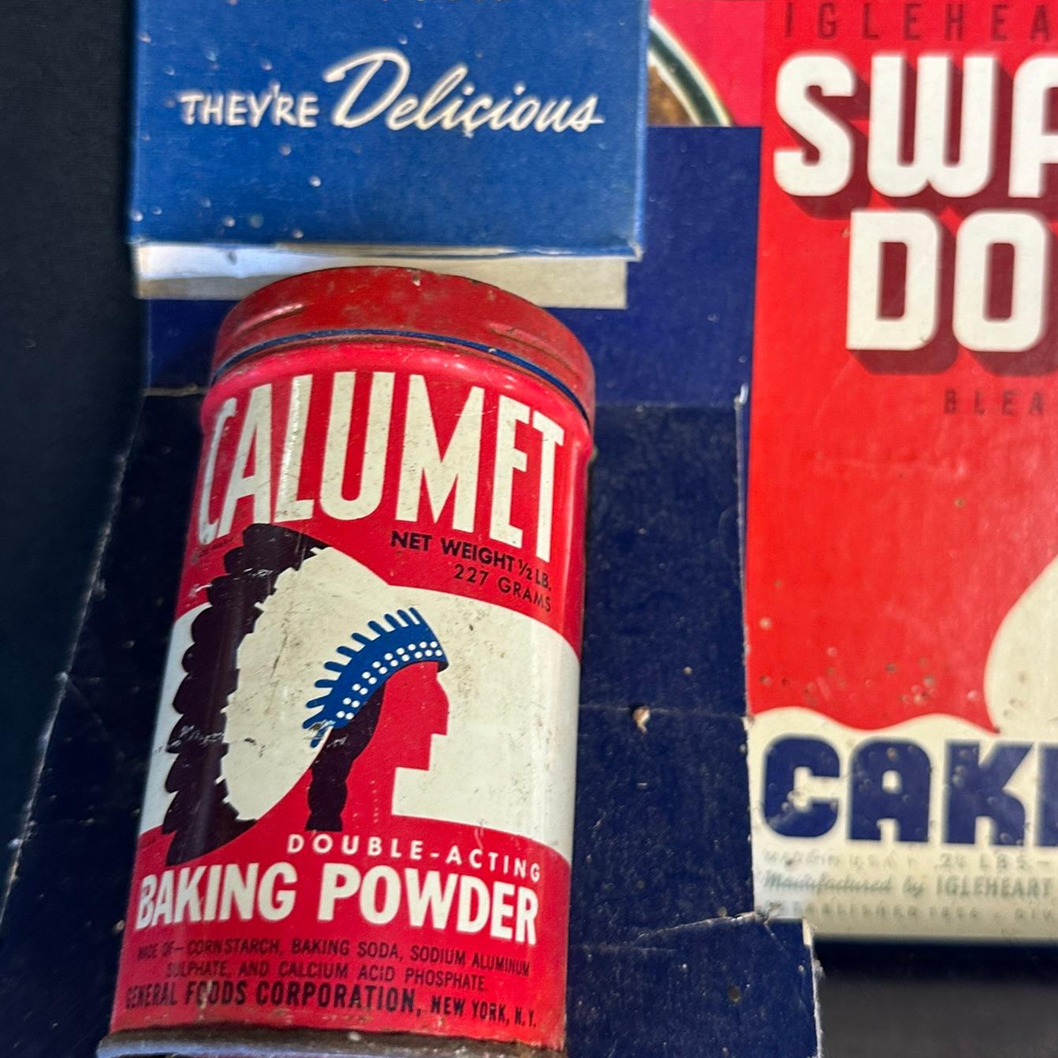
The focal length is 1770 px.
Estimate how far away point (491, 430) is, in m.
0.269
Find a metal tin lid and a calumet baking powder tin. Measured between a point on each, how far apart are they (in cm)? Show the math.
Metal tin lid: at (407, 318), depth ≈ 27.0 cm
Calumet baking powder tin: at (372, 693), depth ≈ 25.5 cm
Gap across the image ≈ 5.5 cm
Depth gap = 27.0 - 25.5 = 1.5 cm
Total distance = sqrt(gap across the image^2 + depth gap^2) = sqrt(5.5^2 + 1.5^2) = 5.7 cm
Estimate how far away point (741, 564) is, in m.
0.307
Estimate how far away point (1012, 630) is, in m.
0.311
